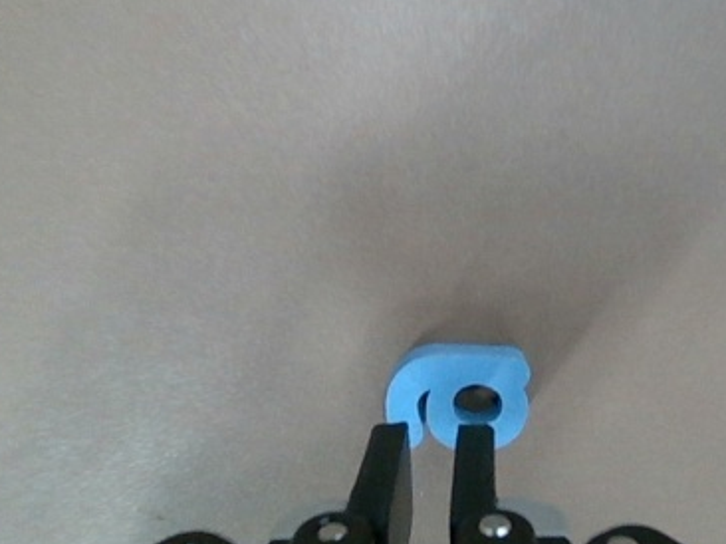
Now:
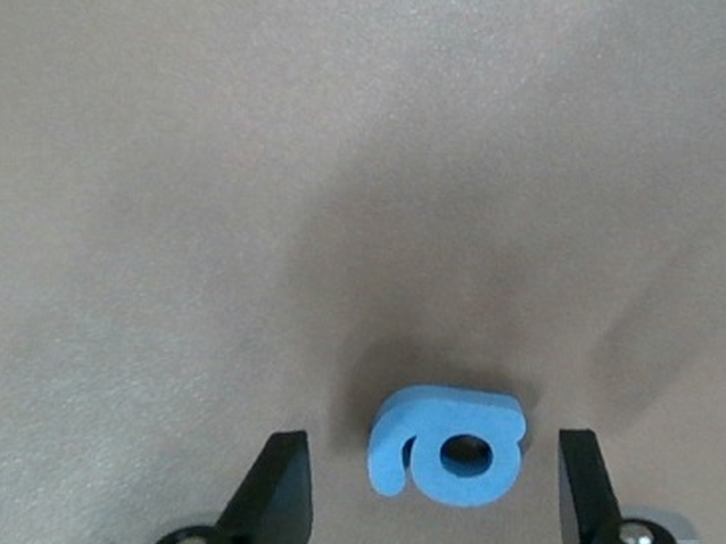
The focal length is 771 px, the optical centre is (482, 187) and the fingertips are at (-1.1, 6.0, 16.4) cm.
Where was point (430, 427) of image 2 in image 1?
[442, 381]
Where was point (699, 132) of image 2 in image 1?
[666, 84]
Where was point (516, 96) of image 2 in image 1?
[493, 66]
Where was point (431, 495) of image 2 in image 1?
[448, 445]
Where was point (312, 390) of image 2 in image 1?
[329, 357]
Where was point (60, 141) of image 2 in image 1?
[74, 147]
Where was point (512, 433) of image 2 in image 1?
[519, 381]
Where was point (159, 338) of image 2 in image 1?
[183, 322]
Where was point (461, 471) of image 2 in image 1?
[474, 420]
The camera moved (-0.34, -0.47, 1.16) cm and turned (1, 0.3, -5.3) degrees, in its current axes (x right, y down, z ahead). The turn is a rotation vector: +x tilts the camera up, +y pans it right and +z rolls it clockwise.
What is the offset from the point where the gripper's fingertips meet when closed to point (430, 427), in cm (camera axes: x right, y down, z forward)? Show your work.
Match in image 1: (442, 381)
Lens distortion: small
Without the rotation = (442, 381) rotated by (-1, -0.3, 5.3) degrees = (419, 391)
Disparity in y = 391 - 427 = -36 px
Pixels from centre = 391 - 187 = 204 px
Depth = (focal length × move down - pixels from centre × move ahead) / disparity = (771 × (-0.47) - 204 × 1.16) / (-36) = (-362.37 - 236.64) / (-36) = -599.01 / (-36) = 16.6 cm
Right of the camera = (x - centre x) × depth / focal length = (430 - 482) × 16.6 / 771 = -1.1 cm
Down from the camera = (y - centre y) × depth / focal length = (427 - 187) × 16.6 / 771 = 5.2 cm
Offset = (right, down, depth) - fingertips = (-1.1, 5.2, 16.6) - (-1.1, 6.0, 16.4) = (0.0, -0.8, 0.2) cm
Between the fingers? yes
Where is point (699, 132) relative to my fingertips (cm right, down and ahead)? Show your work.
Match in image 1: (666, 84)
Lens distortion: small
Without the rotation = (666, 84) rotated by (-1, -0.3, 5.3) degrees = (669, 115)
Disparity in x = 669 - 699 = -30 px
Pixels from centre = 669 - 482 = 187 px
Depth = (focal length × move right - pixels from centre × move ahead) / disparity = (771 × (-0.34) - 187 × 1.16) / (-30) = (-262.14 - 216.92) / (-30) = -479.06 / (-30) = 16.0 cm
Right of the camera = (x - centre x) × depth / focal length = (699 - 482) × 16.0 / 771 = 4.5 cm
Down from the camera = (y - centre y) × depth / focal length = (132 - 187) × 16.0 / 771 = -1.1 cm
Offset = (right, down, depth) - fingertips = (4.5, -1.1, 16.0) - (-1.1, 6.0, 16.4) = (5.6, -7.1, -0.4) cm
Between the fingers? no
